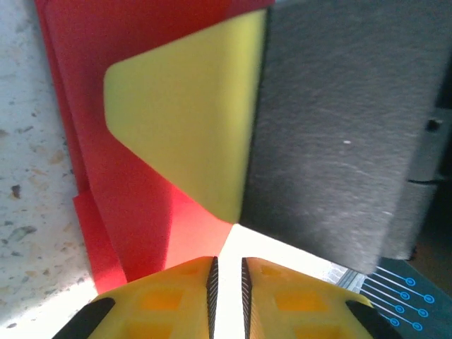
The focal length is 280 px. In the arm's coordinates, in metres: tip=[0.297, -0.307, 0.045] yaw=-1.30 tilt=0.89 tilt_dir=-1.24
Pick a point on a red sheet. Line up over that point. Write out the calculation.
Red sheet: pixel (143, 229)
Spot straight below the gripper: (173, 235)
Gap right in the picture ~ -0.013 m
Gap up in the picture ~ 0.010 m
Picture right, in the arm's axes = (cos(yaw), sin(yaw)) = (cos(-1.30), sin(-1.30)) = (0.267, -0.964)
Picture up, in the arm's axes = (-sin(yaw), cos(yaw)) = (0.964, 0.267)
Move = gap right * picture right + gap up * picture up = -0.013 * (0.267, -0.964) + 0.010 * (0.964, 0.267) = (0.006, 0.015) m
Goal = tip + move = (0.297, -0.307) + (0.006, 0.015) = (0.303, -0.292) m
Length of the move = sqrt(0.006**2 + 0.015**2) = 0.016 m
Lined up already (within 0.02 m)? 0.016 < 0.02, so yes
